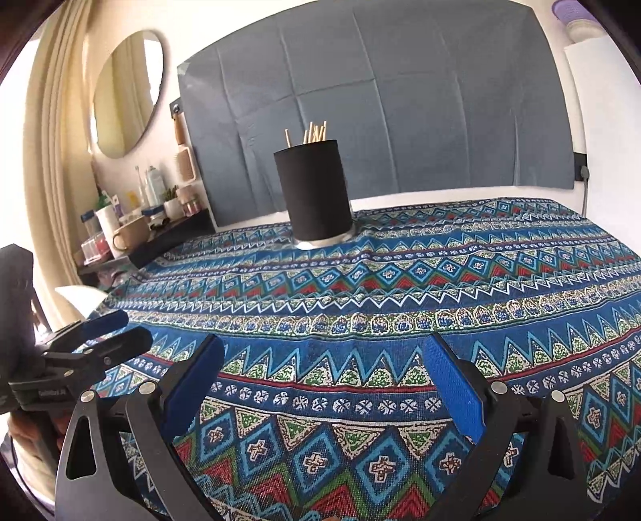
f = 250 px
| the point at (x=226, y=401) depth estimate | 15.6 centimetres |
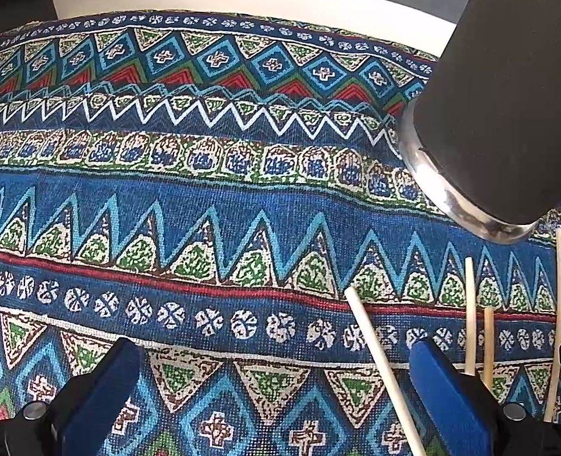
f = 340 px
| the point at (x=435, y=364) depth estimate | 8.9 centimetres |
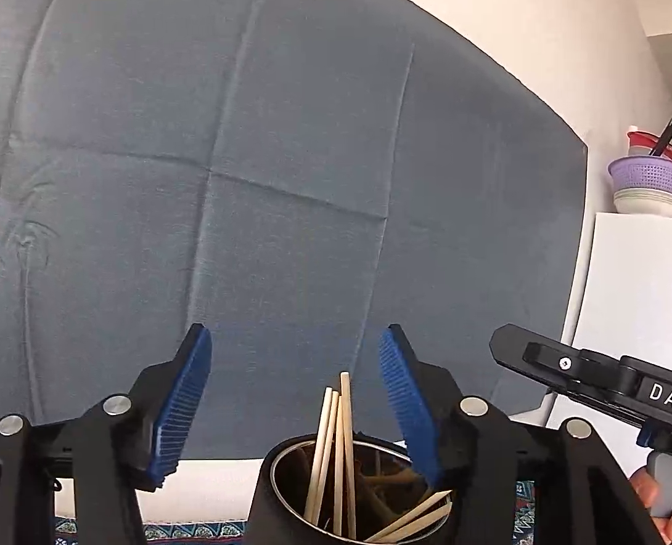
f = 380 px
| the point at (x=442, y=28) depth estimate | 44.3 centimetres |
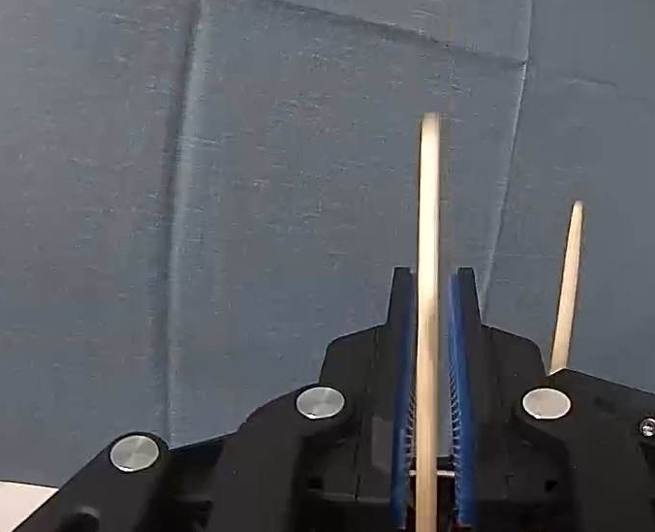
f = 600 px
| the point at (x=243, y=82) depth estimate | 30.0 centimetres |
